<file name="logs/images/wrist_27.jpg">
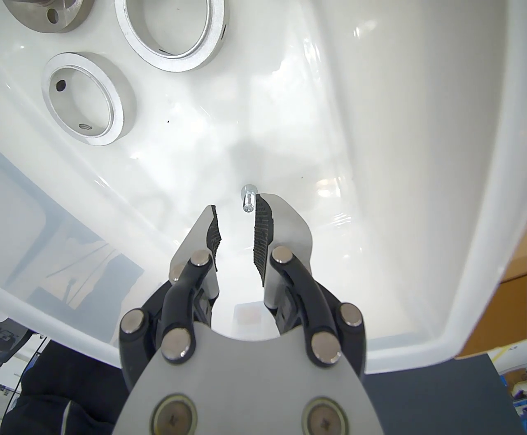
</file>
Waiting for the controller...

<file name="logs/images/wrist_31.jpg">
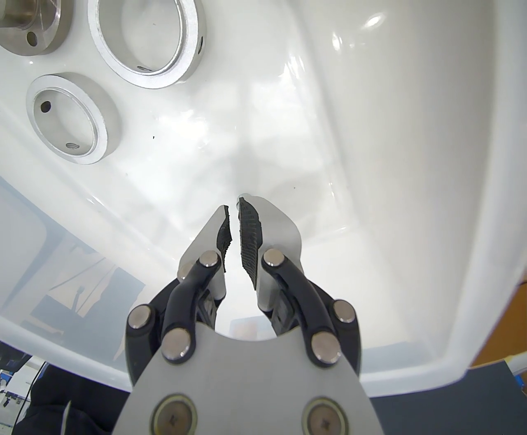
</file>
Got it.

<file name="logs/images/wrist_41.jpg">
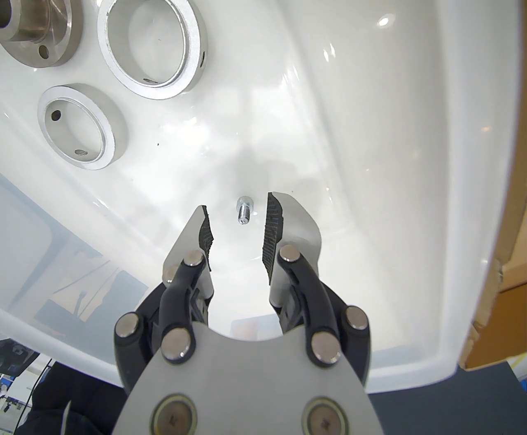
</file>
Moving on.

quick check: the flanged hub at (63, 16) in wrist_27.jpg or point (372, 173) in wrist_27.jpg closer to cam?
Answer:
flanged hub at (63, 16) in wrist_27.jpg
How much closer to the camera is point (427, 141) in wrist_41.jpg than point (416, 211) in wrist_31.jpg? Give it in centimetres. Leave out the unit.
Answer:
2.9
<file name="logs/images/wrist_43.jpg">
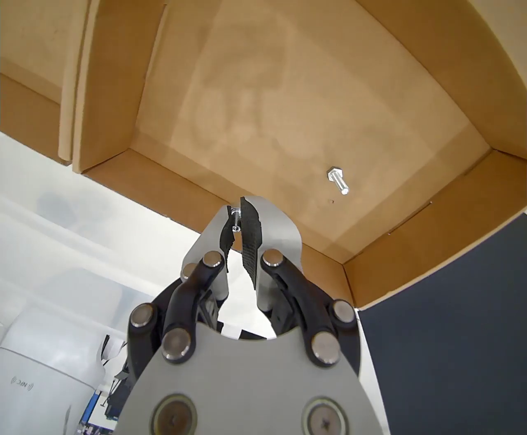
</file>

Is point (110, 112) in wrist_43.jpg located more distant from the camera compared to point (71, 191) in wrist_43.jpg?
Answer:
No
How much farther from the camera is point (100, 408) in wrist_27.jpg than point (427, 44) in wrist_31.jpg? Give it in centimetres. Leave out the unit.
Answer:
41.4
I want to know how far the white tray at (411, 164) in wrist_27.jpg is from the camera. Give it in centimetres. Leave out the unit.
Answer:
12.9
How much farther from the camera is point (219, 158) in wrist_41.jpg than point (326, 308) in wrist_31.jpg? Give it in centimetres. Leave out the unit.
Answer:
5.7
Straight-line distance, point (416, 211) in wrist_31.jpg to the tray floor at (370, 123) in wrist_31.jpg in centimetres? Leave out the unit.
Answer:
8.1
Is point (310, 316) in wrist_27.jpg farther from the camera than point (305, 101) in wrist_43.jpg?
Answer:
No
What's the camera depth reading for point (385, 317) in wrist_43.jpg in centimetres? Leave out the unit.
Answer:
80.8
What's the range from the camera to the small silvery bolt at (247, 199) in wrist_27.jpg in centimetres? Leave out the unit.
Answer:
14.9
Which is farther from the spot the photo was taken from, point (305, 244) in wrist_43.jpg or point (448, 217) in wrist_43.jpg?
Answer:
point (305, 244) in wrist_43.jpg
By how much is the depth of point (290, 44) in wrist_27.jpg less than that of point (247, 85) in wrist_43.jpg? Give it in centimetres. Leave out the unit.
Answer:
7.0
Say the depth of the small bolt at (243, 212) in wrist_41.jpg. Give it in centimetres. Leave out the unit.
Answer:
14.5
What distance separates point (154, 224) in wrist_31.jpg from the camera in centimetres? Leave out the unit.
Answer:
16.9
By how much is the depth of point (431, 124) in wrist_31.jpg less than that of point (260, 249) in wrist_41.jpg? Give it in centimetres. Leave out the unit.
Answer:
8.1
